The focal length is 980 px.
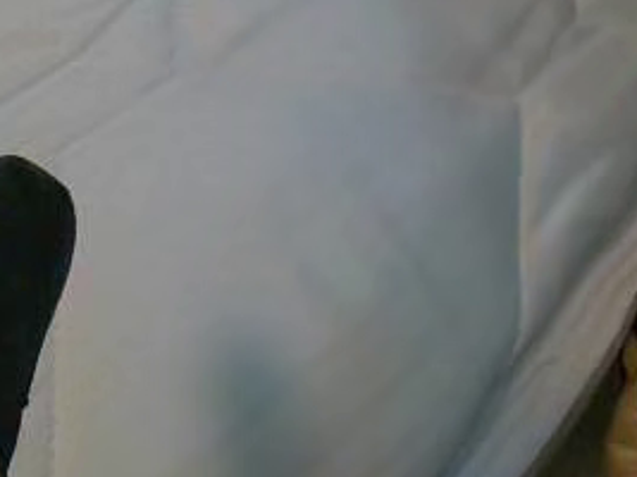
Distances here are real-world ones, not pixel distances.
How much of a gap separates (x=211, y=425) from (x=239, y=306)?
2.7cm

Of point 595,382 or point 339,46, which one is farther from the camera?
point 595,382

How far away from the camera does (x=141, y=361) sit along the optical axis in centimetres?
22.1

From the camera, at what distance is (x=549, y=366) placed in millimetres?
279

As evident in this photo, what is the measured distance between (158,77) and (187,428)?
85 mm

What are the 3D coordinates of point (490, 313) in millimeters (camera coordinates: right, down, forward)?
(44, 19, 253)

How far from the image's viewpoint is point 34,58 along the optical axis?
24.3cm

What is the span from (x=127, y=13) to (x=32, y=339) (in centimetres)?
17.2

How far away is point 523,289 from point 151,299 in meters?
0.097

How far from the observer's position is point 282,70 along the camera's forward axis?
24.4 centimetres

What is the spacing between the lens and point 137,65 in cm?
24.2

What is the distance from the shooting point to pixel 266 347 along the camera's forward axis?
22.8 centimetres

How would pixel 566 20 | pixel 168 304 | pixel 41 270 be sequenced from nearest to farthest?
1. pixel 41 270
2. pixel 168 304
3. pixel 566 20

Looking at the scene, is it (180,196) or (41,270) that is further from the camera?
(180,196)

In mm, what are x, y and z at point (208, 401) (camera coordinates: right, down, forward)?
(-25, 36, 223)

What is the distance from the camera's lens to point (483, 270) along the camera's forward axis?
25.1 centimetres

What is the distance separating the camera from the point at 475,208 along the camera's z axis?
25.1cm

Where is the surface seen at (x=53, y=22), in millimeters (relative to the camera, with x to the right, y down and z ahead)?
(-69, -56, 247)

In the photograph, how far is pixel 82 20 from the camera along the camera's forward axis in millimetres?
247

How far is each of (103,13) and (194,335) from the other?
88 mm

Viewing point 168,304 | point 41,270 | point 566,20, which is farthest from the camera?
point 566,20

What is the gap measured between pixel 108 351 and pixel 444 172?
0.307ft
